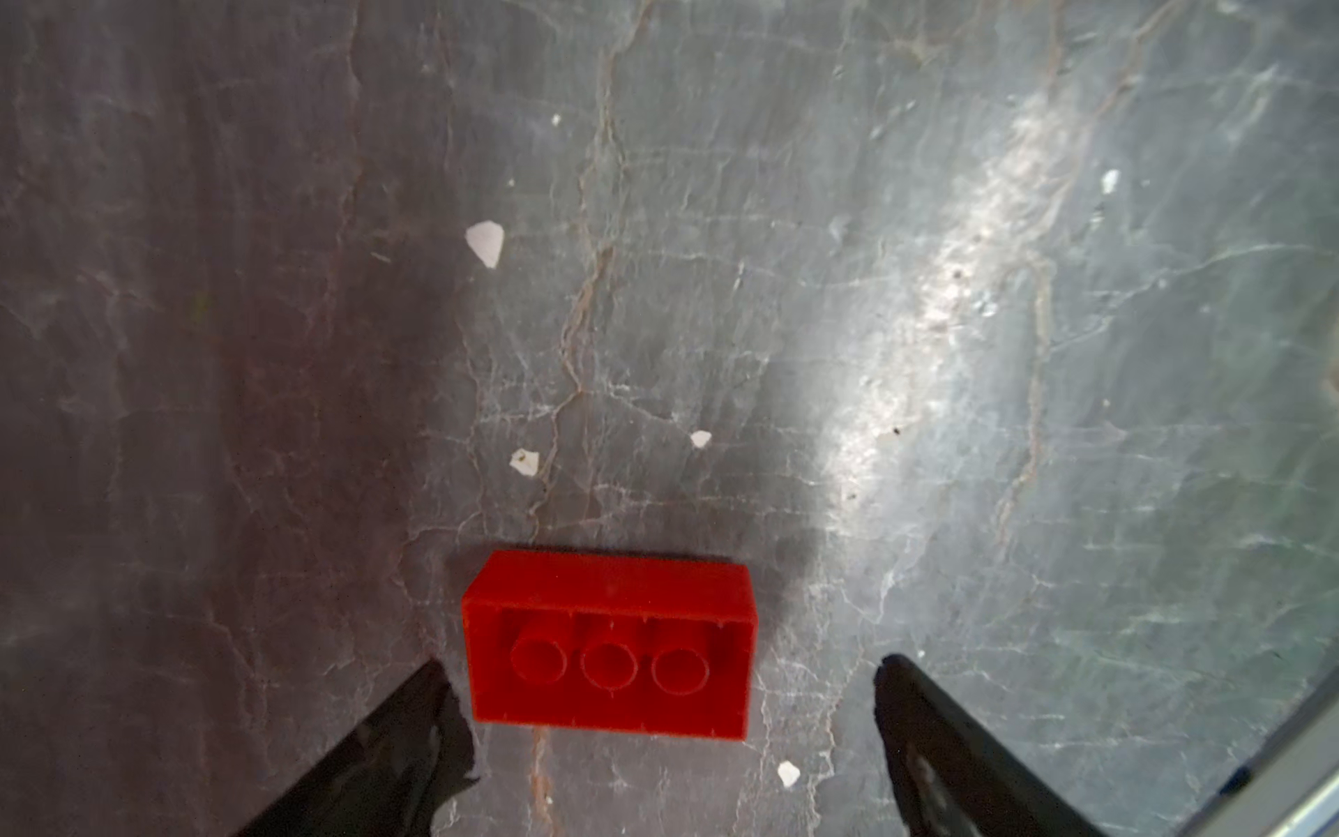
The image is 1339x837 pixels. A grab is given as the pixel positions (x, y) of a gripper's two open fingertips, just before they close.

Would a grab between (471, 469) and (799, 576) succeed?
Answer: No

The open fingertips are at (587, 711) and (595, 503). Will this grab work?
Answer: Yes

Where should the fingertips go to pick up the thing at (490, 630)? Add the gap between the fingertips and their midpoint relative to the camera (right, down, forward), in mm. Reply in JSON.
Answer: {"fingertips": [[462, 576], [778, 646]], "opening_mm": 82, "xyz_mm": [-11, 47, 120]}

